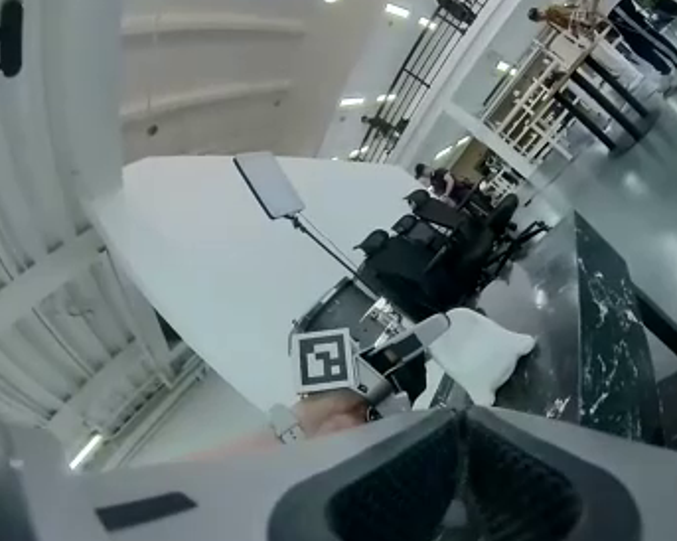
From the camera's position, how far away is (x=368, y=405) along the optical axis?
0.339 meters

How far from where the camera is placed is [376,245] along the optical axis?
95.19 inches

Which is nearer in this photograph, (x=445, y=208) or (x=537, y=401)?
(x=537, y=401)

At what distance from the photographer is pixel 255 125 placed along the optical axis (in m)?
7.463

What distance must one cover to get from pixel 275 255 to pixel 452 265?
146.5 cm

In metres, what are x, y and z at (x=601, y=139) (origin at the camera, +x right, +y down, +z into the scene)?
(2.158, -1.190, 1.750)

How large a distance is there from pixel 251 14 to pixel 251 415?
7199mm

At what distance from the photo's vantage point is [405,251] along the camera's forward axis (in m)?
2.369

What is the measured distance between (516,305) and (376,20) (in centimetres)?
787.8

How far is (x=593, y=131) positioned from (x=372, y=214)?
2.663m

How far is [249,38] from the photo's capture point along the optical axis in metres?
5.658

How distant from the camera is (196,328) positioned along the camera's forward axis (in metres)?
1.937

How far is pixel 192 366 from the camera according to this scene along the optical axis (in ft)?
15.460

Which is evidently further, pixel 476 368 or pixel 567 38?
pixel 567 38

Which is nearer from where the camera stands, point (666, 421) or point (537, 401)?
point (537, 401)

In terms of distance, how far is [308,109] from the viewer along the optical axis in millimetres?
7954

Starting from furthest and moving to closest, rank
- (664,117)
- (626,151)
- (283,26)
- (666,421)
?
(283,26) → (626,151) → (664,117) → (666,421)

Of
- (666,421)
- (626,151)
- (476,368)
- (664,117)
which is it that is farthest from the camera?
(626,151)

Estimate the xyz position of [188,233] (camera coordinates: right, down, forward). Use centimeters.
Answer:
(-127.4, -29.2, 260.4)

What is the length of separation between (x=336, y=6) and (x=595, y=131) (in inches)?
259.93

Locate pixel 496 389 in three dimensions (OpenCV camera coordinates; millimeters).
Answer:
(167, 138, 287)

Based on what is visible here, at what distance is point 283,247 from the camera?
273.0 cm

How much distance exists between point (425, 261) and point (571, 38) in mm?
2271
